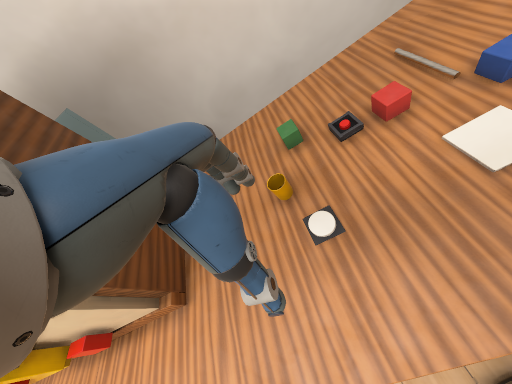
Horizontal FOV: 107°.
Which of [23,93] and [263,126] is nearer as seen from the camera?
[263,126]

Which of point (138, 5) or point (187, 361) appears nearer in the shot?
point (187, 361)

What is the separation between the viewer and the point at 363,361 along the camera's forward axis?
290 millimetres

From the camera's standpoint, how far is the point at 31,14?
2.309 feet

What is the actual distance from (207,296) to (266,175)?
355 mm

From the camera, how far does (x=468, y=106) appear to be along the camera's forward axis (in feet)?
1.235

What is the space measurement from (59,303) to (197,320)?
47.8cm

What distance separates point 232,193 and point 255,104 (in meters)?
1.030

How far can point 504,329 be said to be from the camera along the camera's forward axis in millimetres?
242

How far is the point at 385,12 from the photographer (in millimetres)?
1006

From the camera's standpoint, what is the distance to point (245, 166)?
0.290m

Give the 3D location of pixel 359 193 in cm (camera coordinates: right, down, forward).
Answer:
(22.1, 0.3, 40.5)

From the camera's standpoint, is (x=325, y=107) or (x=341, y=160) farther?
(x=325, y=107)

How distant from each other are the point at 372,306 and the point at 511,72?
497mm

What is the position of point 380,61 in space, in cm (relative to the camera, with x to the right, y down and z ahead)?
(35.3, -37.0, 53.9)

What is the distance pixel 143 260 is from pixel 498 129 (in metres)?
0.752

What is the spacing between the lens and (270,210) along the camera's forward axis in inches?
19.56

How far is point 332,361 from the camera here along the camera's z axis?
1.009 feet

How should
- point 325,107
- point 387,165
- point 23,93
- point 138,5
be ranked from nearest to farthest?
point 387,165
point 325,107
point 138,5
point 23,93

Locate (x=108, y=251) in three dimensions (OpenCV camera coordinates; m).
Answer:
(-0.056, 0.023, 0.072)

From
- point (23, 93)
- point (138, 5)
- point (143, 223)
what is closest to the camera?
point (143, 223)

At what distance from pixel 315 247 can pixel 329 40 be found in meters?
1.169

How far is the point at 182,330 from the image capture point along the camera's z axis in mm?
466
